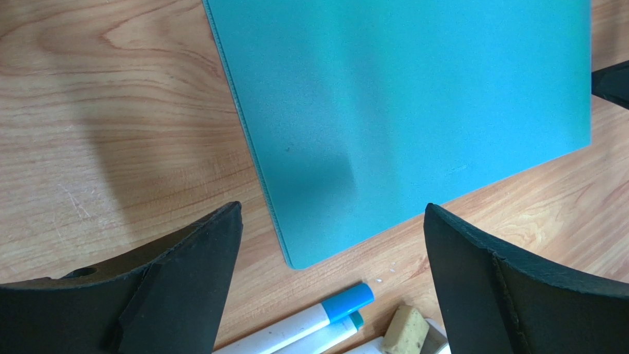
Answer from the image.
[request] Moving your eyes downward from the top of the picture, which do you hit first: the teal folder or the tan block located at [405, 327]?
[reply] the teal folder
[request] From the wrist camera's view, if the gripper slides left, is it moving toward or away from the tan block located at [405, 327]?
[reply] away from
